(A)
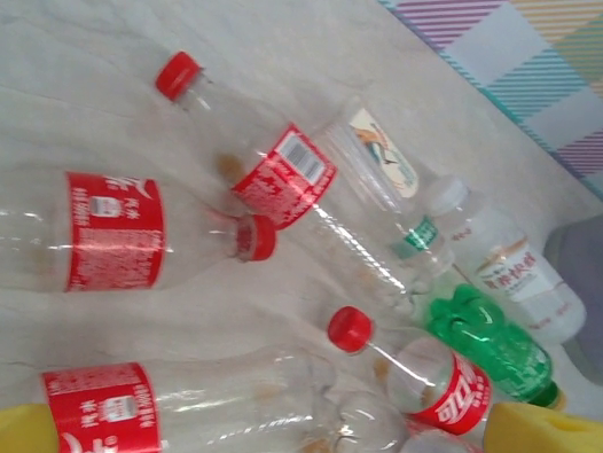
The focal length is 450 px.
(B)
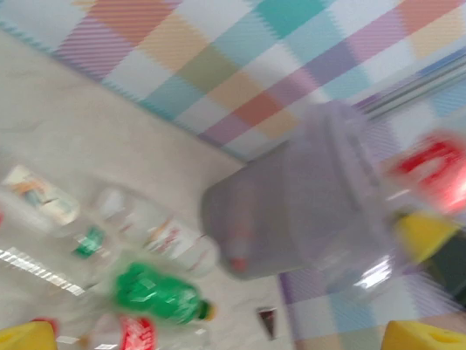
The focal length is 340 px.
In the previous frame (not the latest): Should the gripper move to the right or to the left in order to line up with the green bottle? right
